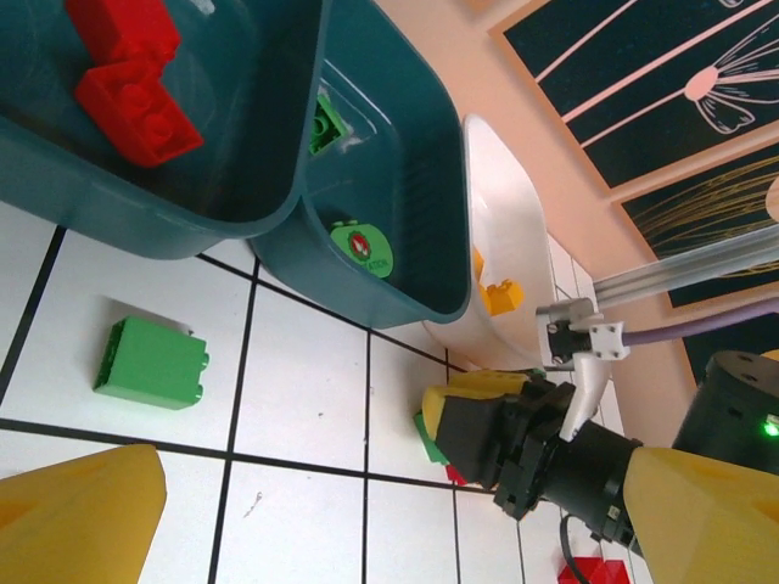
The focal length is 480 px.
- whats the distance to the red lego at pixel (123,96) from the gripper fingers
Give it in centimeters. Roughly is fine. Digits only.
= 22
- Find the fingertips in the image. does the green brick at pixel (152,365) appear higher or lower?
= higher
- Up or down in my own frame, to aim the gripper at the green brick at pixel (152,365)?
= down
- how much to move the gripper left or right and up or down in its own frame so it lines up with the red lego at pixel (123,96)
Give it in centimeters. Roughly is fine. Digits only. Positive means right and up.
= [-13, 6]
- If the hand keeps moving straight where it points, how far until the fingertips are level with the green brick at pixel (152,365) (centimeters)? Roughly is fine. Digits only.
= 10
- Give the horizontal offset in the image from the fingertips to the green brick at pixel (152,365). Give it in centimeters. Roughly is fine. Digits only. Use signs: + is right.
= -10
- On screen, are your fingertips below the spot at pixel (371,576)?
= no
